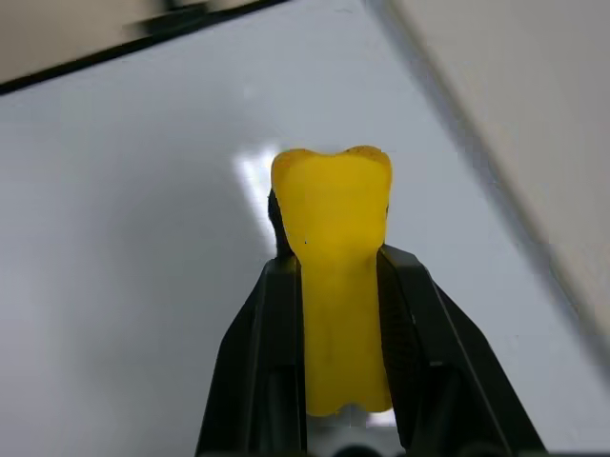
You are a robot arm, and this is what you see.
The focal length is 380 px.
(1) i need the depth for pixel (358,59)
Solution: 13.6 centimetres
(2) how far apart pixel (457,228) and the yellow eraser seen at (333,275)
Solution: 5.4 centimetres
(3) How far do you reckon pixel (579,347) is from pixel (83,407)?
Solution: 15.0 centimetres
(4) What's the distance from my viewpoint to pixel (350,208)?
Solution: 9.7 centimetres
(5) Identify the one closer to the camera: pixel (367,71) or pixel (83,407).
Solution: pixel (83,407)
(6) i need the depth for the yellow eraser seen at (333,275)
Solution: 9.3 centimetres
